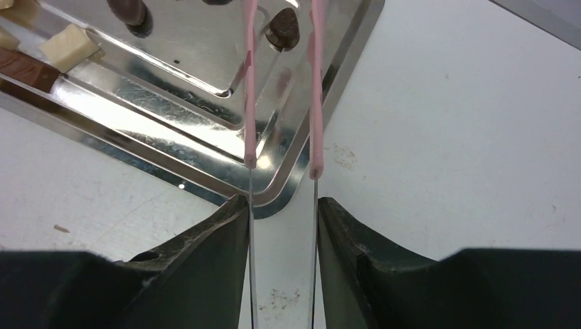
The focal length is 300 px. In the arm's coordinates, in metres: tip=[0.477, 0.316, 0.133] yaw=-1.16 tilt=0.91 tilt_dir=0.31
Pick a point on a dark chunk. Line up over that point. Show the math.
Dark chunk: pixel (22, 68)
Spot straight below the gripper: (266, 188)
Error right in the image ≈ -0.188 m
Error up in the image ≈ 0.094 m
Image right, in the arm's axes = (cos(yaw), sin(yaw)) = (cos(-1.16), sin(-1.16)) = (0.399, -0.917)
Image up, in the arm's axes = (-sin(yaw), cos(yaw)) = (0.917, 0.399)
Move = error right × image right + error up × image up = -0.188 × (0.399, -0.917) + 0.094 × (0.917, 0.399) = (0.011, 0.210) m
Goal = tip + move = (0.477, 0.316) + (0.011, 0.210) = (0.488, 0.526) m
Distance to move = √(0.011² + 0.210²) = 0.210 m
Lined up to begin with (within 0.02 m)? 0.210 ≥ 0.02, so no
